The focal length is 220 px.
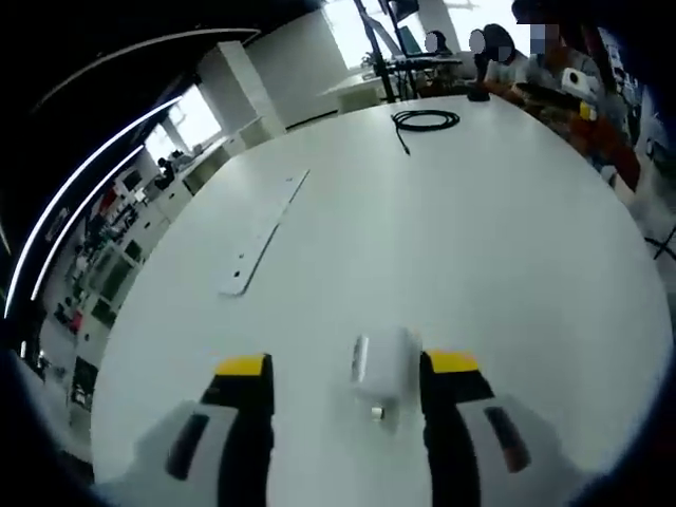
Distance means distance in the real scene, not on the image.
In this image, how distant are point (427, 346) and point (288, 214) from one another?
277mm

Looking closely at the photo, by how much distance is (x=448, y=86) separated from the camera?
5.029 ft

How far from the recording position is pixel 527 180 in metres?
0.215

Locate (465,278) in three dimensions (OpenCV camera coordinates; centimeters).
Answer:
(10.7, 2.2, 17.4)

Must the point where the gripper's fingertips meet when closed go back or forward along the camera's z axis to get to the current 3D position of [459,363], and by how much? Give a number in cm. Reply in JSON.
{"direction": "back", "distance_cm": 4.0}

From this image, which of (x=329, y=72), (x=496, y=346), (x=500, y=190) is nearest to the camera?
(x=496, y=346)

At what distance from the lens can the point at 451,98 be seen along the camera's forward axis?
0.537 meters

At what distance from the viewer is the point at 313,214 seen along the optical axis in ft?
1.043

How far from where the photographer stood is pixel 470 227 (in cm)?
20.7

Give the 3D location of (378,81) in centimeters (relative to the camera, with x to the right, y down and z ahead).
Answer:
(35.4, -170.8, 172.2)

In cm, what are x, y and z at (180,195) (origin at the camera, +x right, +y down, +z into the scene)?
(-169.5, -59.3, 180.5)

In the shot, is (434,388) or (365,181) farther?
(365,181)

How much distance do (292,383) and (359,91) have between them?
8.014ft

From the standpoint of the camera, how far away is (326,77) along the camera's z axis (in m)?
3.717

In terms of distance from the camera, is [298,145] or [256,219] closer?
[256,219]

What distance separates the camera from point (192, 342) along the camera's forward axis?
23.5 centimetres

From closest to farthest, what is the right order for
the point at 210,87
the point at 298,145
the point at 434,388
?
the point at 434,388 → the point at 298,145 → the point at 210,87

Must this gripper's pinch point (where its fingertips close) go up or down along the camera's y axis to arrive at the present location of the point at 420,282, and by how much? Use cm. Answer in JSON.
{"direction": "up", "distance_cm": 2.4}

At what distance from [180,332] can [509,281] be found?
419mm

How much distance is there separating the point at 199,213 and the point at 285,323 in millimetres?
553

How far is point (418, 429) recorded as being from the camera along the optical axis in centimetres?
11.1

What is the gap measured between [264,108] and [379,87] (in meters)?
3.003

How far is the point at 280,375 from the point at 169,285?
0.365 meters

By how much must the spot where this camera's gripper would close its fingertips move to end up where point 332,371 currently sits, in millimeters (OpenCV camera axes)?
(-6, 46, 39)

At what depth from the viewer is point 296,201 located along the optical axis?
1.199ft

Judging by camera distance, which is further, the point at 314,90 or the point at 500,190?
the point at 314,90

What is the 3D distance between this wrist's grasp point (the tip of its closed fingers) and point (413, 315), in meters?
0.077
